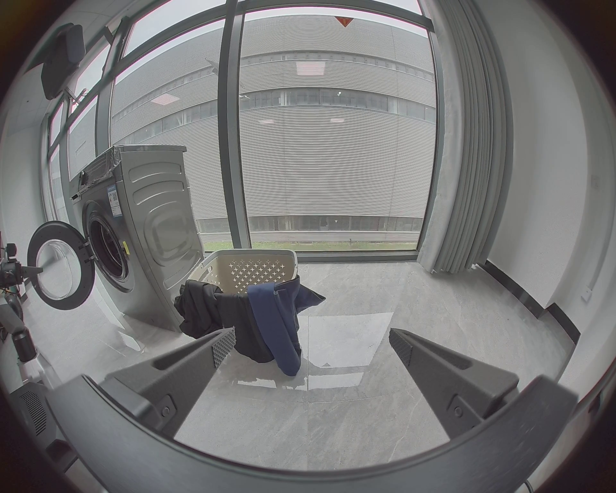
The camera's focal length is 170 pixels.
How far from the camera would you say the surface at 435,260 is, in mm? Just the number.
1014
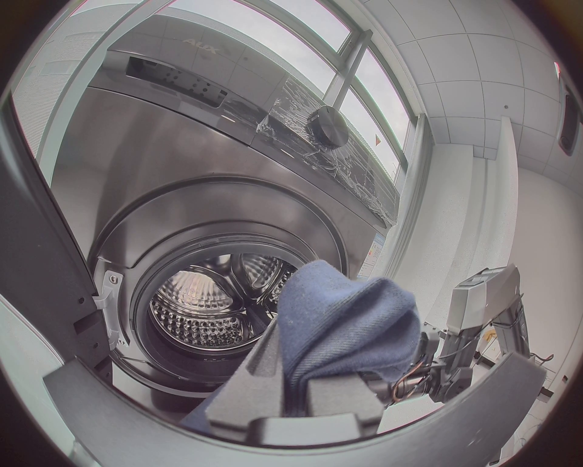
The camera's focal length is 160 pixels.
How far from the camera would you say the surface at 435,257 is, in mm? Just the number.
1681
